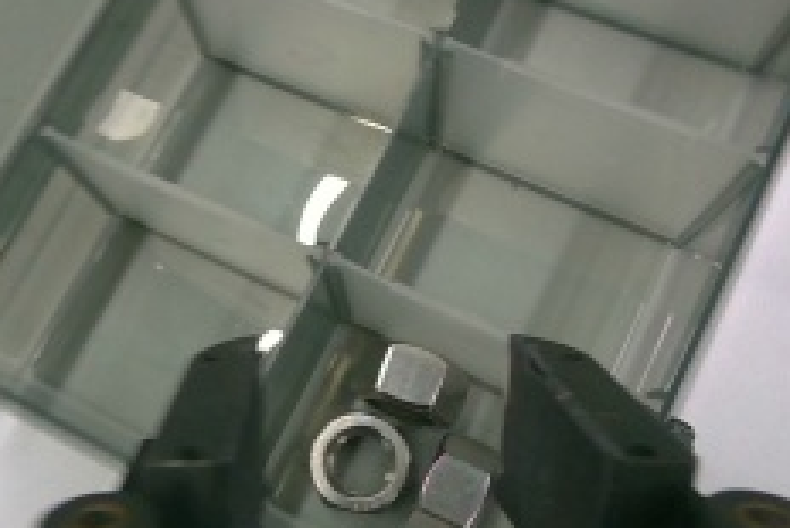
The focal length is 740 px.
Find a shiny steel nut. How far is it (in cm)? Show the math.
Location: (420, 386)
Edges: (411, 414), (431, 352)
Size in pixels = sqrt((431 - 411)**2 + (414 - 352)**2) = 65 px
Real size ~ 1.3 cm
Depth = focal length * real size / size in pixels = 740 * 1.3 / 65 = 14.8 cm
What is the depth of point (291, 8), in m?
0.152
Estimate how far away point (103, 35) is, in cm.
15.4
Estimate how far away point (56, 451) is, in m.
0.175
